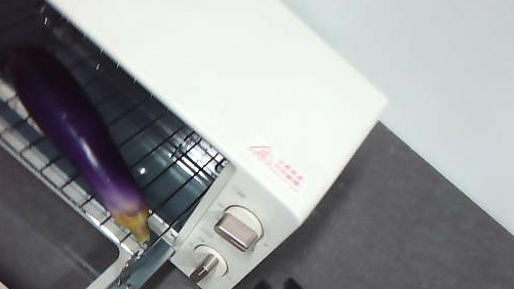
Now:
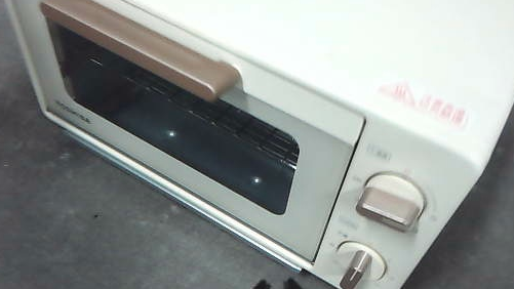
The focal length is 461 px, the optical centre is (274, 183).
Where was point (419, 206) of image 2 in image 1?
[258, 234]
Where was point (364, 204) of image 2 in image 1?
[220, 226]
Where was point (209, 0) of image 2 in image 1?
[136, 37]
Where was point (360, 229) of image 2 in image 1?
[214, 239]
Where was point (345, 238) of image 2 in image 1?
[202, 242]
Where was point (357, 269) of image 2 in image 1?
[205, 268]
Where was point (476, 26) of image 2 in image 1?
[331, 109]
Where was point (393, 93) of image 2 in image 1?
[258, 154]
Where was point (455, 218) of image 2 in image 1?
[293, 233]
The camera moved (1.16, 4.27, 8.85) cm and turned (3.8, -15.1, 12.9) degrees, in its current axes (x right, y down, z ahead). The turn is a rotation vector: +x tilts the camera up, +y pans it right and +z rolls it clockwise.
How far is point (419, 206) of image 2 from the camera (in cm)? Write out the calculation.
In image 1: (258, 234)
Lens distortion: small
Without the rotation = (258, 234) rotated by (-3.8, 15.1, -12.9) degrees = (397, 255)
Parallax in y = 255 - 206 = 49 px
Pixels from centre = 255 - 183 = 72 px
Depth = (focal length × move down - pixels from centre × move ahead) / parallax = (461 × 4.27 - 72 × 8.85) / 49 = (1968.47 - 637.2) / 49 = 1331.27 / 49 = 27.2 cm
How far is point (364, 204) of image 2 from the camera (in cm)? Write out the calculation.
In image 1: (220, 226)
Lens distortion: small
Without the rotation = (220, 226) rotated by (-3.8, 15.1, -12.9) degrees = (356, 255)
Parallax in y = 255 - 204 = 51 px
Pixels from centre = 255 - 183 = 72 px
Depth = (focal length × move down - pixels from centre × move ahead) / parallax = (461 × 4.27 - 72 × 8.85) / 51 = (1968.47 - 637.2) / 51 = 1331.27 / 51 = 26.1 cm
